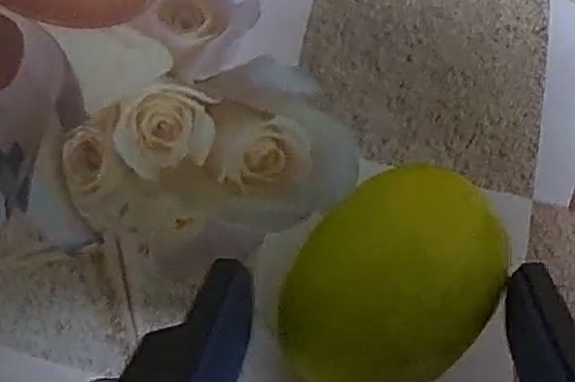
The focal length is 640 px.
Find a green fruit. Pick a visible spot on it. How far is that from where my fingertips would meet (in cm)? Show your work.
Where the fingertips would meet: at (370, 272), depth ≈ 13.1 cm
Green fruit: at (392, 286), depth ≈ 10.7 cm
Ahead = object depth − fingertip depth = 10.7 − 13.1 = -2.4 cm
Right of the fingertips ≈ 0.4 cm
Down from the fingertips ≈ -0.4 cm
Distance = √(ahead² + right² + down²) = √((-2.4)² + 0.4² + (-0.4)²) = 2.5 cm
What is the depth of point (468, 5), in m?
0.172
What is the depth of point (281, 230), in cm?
13.8
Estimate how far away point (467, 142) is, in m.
0.160
